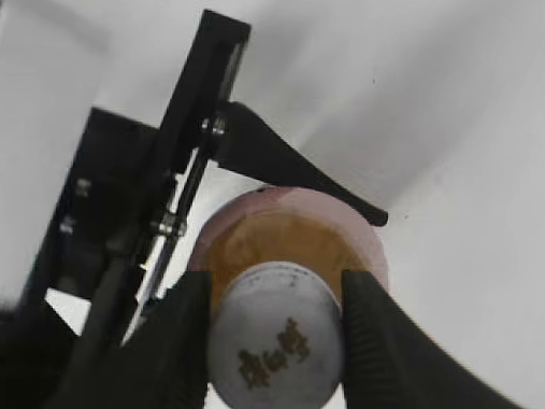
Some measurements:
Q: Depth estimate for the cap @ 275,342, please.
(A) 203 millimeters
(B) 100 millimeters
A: B
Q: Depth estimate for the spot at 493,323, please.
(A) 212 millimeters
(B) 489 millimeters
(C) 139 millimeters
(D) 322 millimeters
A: D
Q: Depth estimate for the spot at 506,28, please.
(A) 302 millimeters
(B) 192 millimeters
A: A
